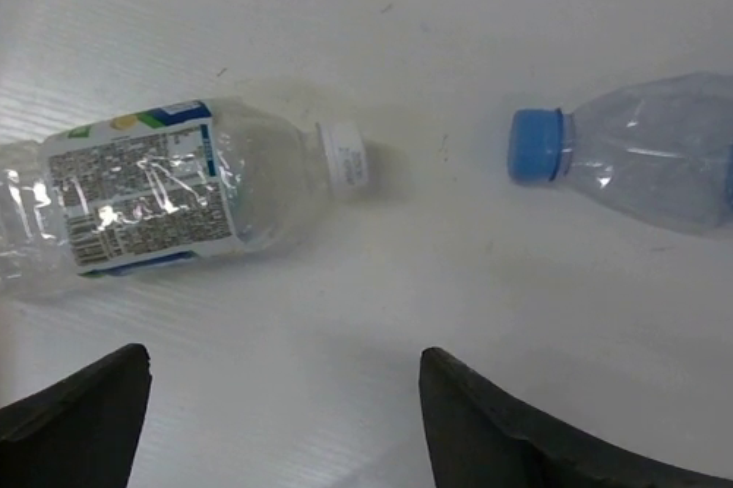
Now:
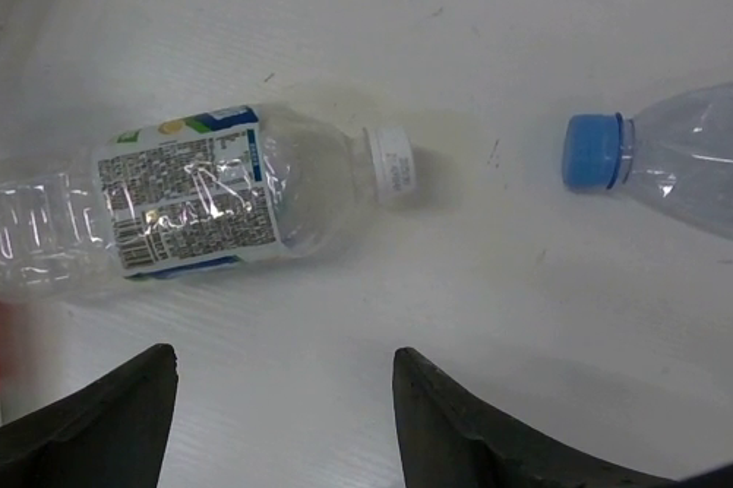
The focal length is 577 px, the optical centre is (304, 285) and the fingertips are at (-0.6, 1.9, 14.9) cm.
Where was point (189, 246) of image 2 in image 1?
[144, 242]
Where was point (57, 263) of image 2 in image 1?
[9, 261]
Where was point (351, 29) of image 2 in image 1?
[303, 25]
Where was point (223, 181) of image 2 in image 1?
[177, 177]
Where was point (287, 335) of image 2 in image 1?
[245, 329]
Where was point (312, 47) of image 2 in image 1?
[264, 42]
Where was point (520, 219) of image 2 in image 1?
[469, 211]
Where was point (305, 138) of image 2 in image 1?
[258, 132]
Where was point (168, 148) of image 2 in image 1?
[121, 143]
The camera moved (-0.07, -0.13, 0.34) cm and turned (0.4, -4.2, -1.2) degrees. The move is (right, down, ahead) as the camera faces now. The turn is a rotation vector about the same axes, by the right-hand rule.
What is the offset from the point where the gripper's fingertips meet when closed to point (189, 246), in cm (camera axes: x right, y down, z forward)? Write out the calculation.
Same point in image 1: (144, 242)
Lens distortion: small
Corrected for the turn = (144, 242) rotated by (-0.4, 4.2, 1.2) degrees = (190, 244)
Shift in y = 244 − 246 = -2 px, too small to triangulate
Depth ≈ 23.3 cm
Right of the camera = (x − centre x) × depth / focal length = (189 − 304) × 23.3 / 577 = -4.6 cm
Down from the camera = (y − centre y) × depth / focal length = (246 − 285) × 23.3 / 577 = -1.6 cm
Offset = (right, down, depth) − fingertips = (-4.6, -1.6, 23.3) − (-0.6, 1.9, 14.9) = (-4.0, -3.5, 8.4) cm
Would the fingertips close on that exact spot? no
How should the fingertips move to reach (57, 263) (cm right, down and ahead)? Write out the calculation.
Same point in image 1: (9, 261)
Lens distortion: small
Corrected for the turn = (9, 261) rotated by (-0.4, 4.2, 1.2) degrees = (61, 260)
Shift in x = 61 − 57 = 4 px, too small to triangulate
Depth ≈ 24.5 cm
Right of the camera = (x − centre x) × depth / focal length = (57 − 304) × 24.5 / 577 = -10.5 cm
Down from the camera = (y − centre y) × depth / focal length = (263 − 285) × 24.5 / 577 = -0.9 cm
Offset = (right, down, depth) − fingertips = (-10.5, -0.9, 24.5) − (-0.6, 1.9, 14.9) = (-9.9, -2.8, 9.6) cm
Would the fingertips close on that exact spot? no
